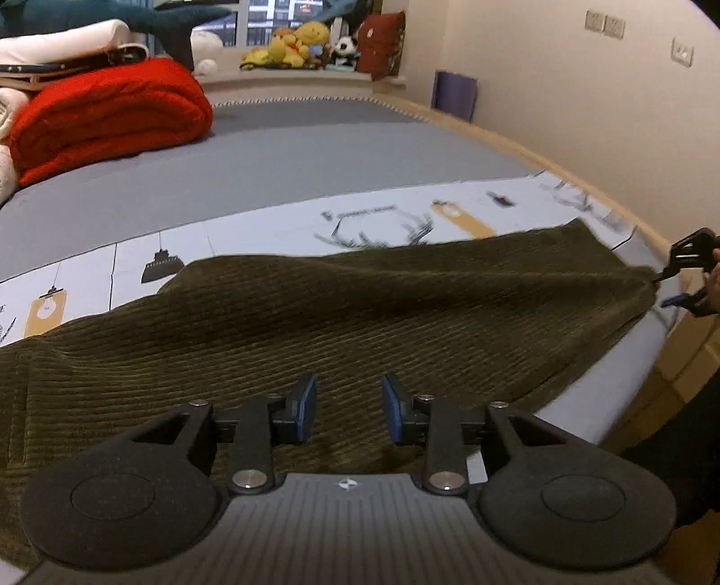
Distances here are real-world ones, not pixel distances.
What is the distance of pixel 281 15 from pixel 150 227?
206.3 centimetres

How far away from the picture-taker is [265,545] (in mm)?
43

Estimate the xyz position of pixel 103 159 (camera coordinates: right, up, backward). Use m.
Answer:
(-0.627, 0.356, -0.624)

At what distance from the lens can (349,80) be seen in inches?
53.23

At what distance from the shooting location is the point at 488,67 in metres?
1.23

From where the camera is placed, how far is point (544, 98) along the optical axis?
1.08 metres

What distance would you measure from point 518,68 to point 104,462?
1.72 m

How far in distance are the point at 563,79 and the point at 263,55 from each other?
1389mm

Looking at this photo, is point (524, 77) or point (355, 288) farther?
point (524, 77)

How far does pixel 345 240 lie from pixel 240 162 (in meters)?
0.36

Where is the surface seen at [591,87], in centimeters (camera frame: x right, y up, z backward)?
(97.3, 86.0, -89.1)

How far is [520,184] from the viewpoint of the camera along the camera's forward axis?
722 millimetres

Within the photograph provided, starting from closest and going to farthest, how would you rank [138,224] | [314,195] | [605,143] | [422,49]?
[138,224] < [314,195] < [605,143] < [422,49]

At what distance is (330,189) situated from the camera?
53.9cm

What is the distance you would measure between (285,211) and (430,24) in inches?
62.01

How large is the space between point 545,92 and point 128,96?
151.2cm

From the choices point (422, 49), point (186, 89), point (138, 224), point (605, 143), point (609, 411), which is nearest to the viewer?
point (609, 411)

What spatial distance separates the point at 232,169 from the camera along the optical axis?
0.58m

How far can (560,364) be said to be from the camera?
278mm

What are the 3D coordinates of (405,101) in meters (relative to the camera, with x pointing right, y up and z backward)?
(0.243, 0.891, -1.314)

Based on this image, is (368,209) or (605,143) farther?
(605,143)

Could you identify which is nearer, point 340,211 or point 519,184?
point 340,211

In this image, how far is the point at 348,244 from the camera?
0.41 meters
